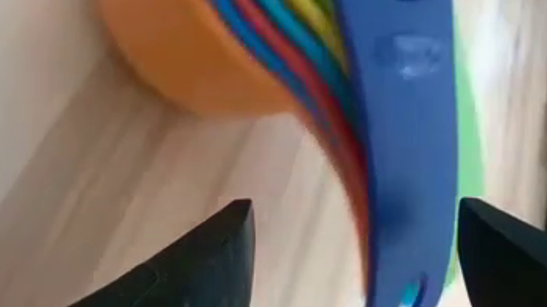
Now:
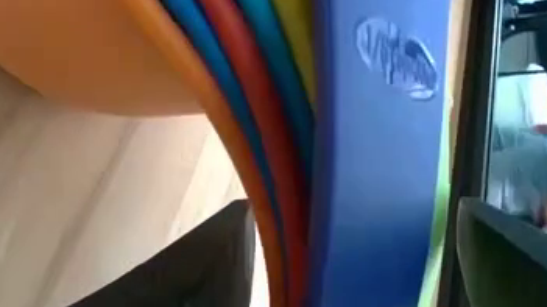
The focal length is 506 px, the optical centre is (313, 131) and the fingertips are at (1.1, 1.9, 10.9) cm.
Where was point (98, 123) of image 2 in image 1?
[226, 126]
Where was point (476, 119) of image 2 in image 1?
out of view
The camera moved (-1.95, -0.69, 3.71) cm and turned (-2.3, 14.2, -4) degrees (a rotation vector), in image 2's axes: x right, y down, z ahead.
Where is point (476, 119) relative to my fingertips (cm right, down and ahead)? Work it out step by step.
Same point in image 1: out of view, so can't triangulate
Estimated depth ≈ 34.5 cm
Right of the camera = (x - centre x) × depth / focal length = (476 - 313) × 34.5 / 506 = 11.1 cm
Down from the camera = (y - centre y) × depth / focal length = (119 - 131) × 34.5 / 506 = -0.8 cm
From the fingertips = (right, down, depth) - fingertips = (11.1, -0.8, 34.5) - (1.1, 1.9, 10.9) = (10.0, -2.7, 23.6) cm
Is that point where the fingertips would close? no
